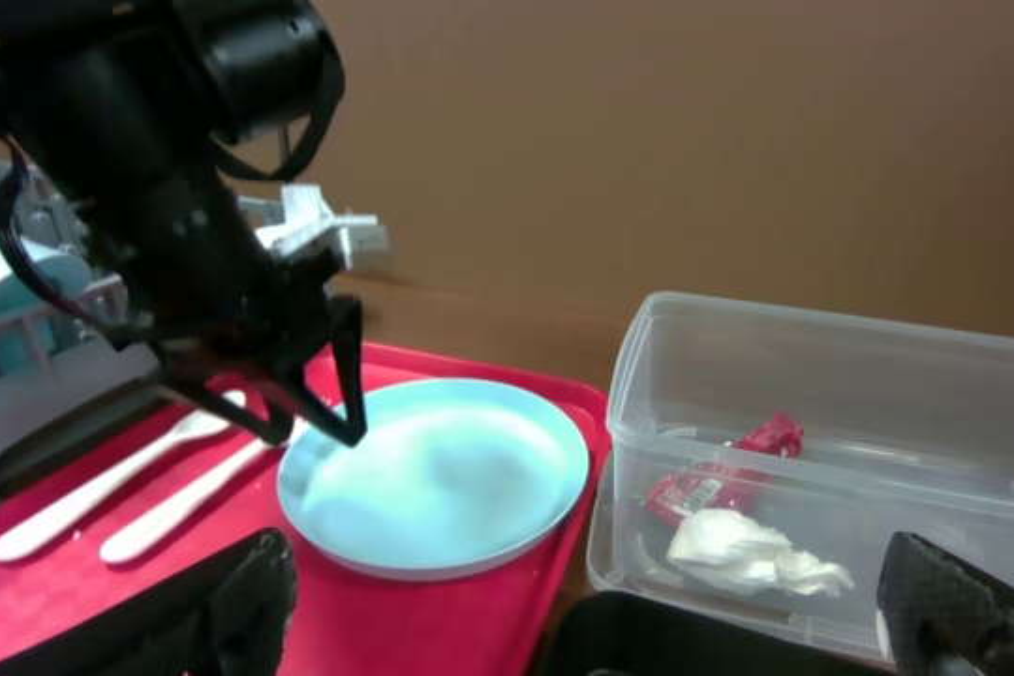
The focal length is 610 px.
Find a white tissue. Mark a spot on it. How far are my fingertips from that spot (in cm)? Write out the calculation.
Where the fingertips would meet: pixel (586, 559), depth ≈ 9.5 cm
White tissue: pixel (733, 553), depth ≈ 29.5 cm
Forward = object depth − fingertip depth = 29.5 − 9.5 = 20.0 cm
Right of the fingertips ≈ 7.1 cm
Down from the fingertips ≈ 7.1 cm
Distance = √(forward² + right² + down²) = √(20.0² + 7.1² + 7.1²) = 22.4 cm
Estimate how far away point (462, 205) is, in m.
0.638
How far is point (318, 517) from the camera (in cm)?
34.5
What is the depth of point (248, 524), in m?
0.341
